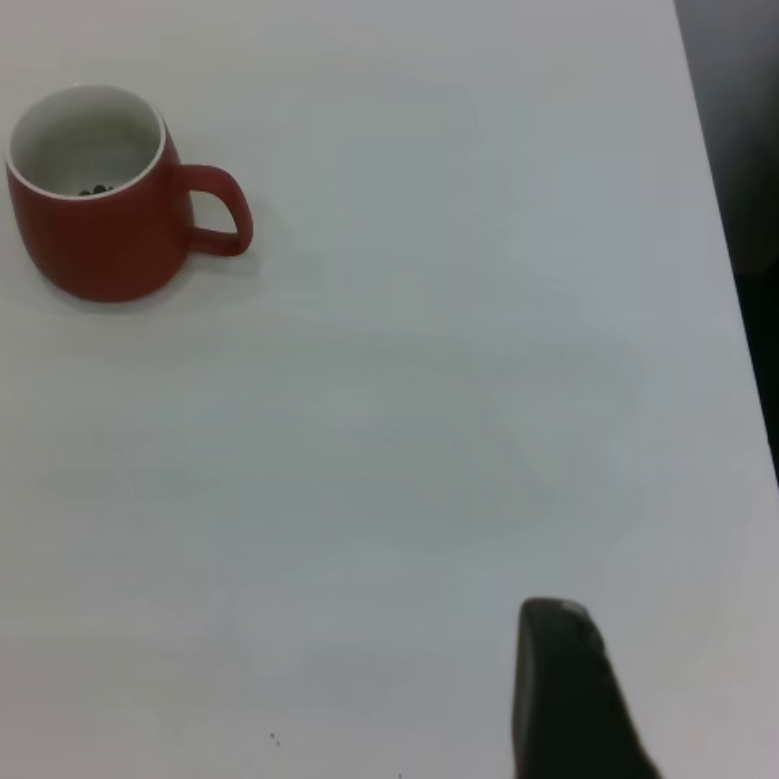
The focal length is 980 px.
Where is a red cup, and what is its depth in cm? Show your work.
Position in the image: (107, 228)
Endpoints: (76, 86), (163, 286)
Span in the image = √((163 − 76)² + (286 − 86)²) = 218 px
Physical span ≈ 11.4 cm
Distance from the camera = focal length × physical span ÷ span in the image = 980 × 11.4 ÷ 218 = 51.2 cm
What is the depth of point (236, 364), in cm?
54.3
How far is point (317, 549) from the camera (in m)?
0.492
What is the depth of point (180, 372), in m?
0.539
